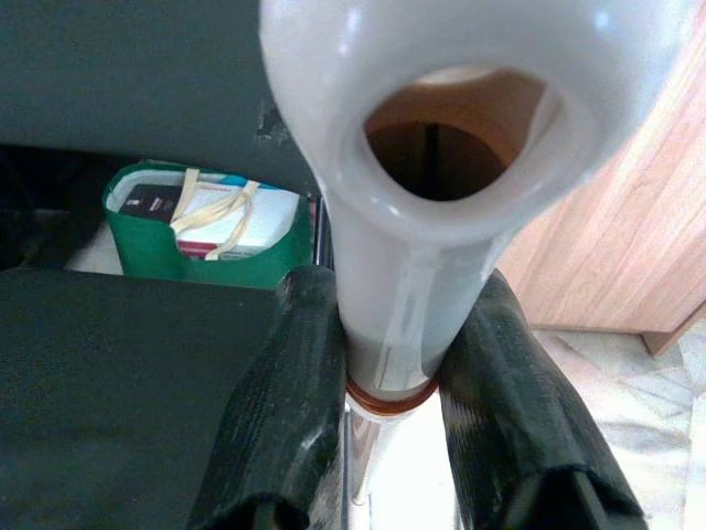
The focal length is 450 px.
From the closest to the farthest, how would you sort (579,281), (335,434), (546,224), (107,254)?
1. (335,434)
2. (546,224)
3. (579,281)
4. (107,254)

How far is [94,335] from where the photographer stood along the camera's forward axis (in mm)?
449

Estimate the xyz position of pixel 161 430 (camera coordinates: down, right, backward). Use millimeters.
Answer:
(141, -167, -383)

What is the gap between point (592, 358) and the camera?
951mm

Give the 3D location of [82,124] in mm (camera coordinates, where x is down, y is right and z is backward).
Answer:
(-108, -211, -344)

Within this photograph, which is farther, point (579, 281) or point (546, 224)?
point (579, 281)

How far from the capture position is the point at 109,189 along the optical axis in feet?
2.740

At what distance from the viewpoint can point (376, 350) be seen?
0.073 metres

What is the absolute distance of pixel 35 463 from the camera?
358 mm

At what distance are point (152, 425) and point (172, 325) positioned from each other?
11.0 centimetres

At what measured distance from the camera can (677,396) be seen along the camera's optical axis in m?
0.902

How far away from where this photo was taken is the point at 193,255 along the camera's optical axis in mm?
773

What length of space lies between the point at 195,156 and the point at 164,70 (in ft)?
0.207

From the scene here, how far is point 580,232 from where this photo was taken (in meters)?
0.713

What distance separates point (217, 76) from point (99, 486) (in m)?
0.323

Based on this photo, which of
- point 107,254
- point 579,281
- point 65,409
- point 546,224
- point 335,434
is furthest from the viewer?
point 107,254

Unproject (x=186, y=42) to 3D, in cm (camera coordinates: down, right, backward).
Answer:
(-15.5, -11.9, -31.2)

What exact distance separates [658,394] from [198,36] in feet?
3.343

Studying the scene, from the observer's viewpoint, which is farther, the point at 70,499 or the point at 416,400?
the point at 70,499

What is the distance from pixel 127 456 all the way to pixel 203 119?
0.276 m

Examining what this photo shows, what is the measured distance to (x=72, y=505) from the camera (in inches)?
13.33

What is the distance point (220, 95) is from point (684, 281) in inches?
32.84

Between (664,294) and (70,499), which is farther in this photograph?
(664,294)
